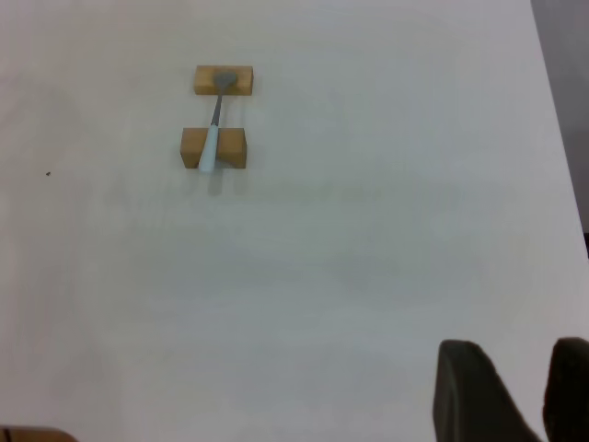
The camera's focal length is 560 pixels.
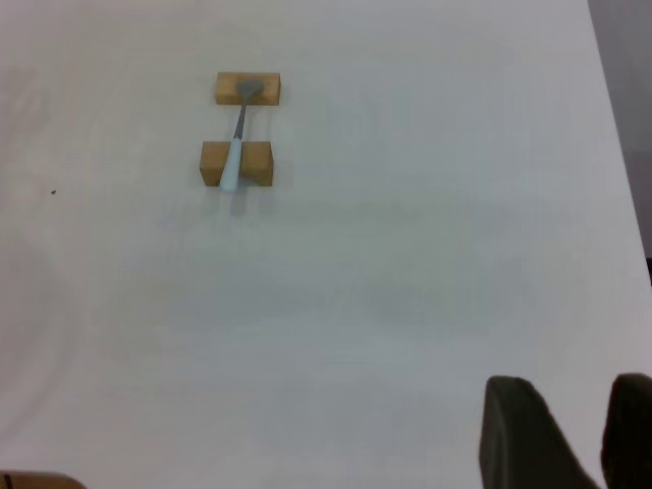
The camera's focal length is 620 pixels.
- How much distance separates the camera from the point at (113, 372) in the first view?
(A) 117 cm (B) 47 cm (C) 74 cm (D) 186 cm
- (B) 47 cm
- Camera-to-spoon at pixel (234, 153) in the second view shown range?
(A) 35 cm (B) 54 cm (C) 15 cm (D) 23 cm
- (B) 54 cm
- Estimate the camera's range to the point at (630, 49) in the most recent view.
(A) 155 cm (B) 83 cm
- (B) 83 cm
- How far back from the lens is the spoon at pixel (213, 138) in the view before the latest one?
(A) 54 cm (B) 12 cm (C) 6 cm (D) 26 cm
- (A) 54 cm
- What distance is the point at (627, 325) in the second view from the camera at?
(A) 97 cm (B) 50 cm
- (B) 50 cm
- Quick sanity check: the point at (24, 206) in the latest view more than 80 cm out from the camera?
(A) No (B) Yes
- (A) No
